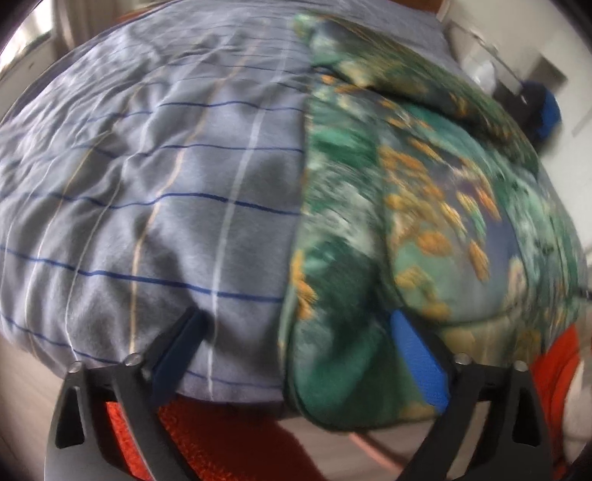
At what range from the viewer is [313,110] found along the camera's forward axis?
16.4 centimetres

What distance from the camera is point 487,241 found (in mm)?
114

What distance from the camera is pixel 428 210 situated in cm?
11.5

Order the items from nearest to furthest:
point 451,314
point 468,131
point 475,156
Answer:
point 451,314
point 475,156
point 468,131

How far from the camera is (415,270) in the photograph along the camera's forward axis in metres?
0.099

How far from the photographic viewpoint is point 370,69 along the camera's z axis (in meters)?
0.189

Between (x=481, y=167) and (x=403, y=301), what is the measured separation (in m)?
0.183

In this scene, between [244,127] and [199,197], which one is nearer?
[199,197]

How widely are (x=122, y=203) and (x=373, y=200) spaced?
0.152m

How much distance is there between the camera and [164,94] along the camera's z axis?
0.168 m

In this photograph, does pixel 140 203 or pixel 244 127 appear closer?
pixel 140 203

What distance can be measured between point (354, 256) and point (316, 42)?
0.262m

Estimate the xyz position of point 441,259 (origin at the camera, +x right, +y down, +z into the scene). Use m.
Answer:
(0.074, 0.010, 0.103)

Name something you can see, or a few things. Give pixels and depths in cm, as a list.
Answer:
- grey checked duvet (147, 200): 12.5 cm

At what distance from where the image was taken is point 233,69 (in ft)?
0.668

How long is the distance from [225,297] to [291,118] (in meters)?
0.145

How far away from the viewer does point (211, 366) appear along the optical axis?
0.092 m

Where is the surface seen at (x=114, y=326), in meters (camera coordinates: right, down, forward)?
(-0.093, 0.044, 0.088)
